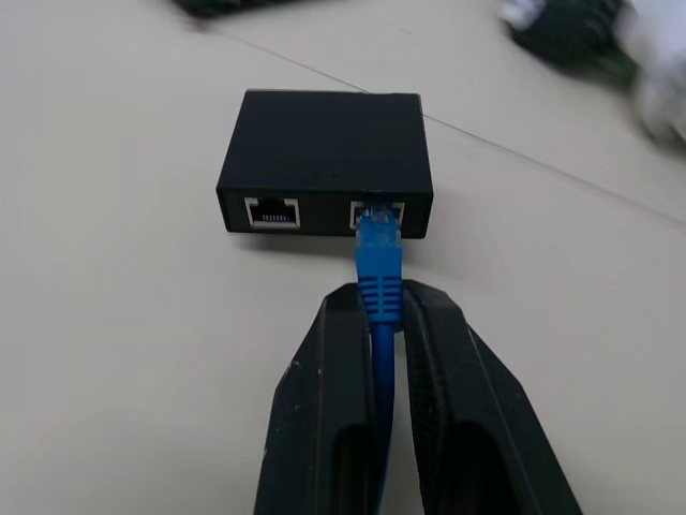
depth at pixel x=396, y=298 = 9.2 centimetres
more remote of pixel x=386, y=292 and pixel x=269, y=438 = pixel x=386, y=292
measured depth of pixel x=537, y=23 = 21.7 centimetres
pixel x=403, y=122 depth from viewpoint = 12.7 centimetres
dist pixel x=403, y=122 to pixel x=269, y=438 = 9.9 centimetres
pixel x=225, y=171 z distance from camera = 11.3 centimetres
